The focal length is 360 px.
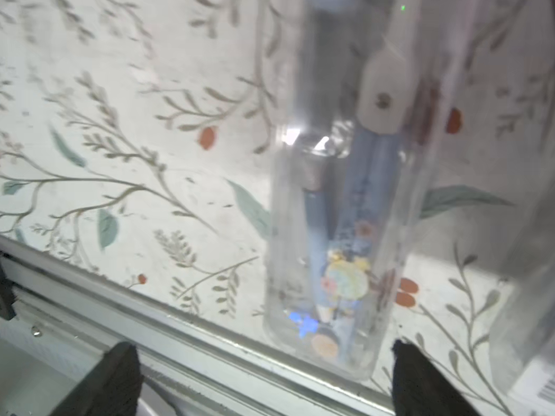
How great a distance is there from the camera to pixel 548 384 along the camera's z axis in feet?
0.36

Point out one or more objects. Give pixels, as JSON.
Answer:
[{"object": "clear case", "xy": [366, 160]}]

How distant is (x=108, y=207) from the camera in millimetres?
186

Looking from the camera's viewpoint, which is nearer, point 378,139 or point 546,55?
point 546,55

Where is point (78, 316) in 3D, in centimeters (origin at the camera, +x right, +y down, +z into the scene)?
(-14.9, 7.4, 26.8)

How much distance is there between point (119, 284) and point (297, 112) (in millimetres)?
164

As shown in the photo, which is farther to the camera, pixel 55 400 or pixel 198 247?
pixel 55 400

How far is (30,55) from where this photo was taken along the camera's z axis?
0.512 ft

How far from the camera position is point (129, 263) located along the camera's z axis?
0.20 meters

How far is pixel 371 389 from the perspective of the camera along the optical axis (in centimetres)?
17.1

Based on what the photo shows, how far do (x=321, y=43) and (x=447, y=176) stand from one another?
0.05 m

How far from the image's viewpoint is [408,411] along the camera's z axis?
0.10 metres

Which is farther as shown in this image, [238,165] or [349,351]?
[349,351]

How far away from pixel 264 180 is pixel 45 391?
1.269 feet

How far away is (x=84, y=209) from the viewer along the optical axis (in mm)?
197

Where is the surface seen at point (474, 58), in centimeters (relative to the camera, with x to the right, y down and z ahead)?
(5.1, -3.7, 9.0)

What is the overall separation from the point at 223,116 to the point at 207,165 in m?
0.02

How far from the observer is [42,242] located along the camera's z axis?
0.24 metres
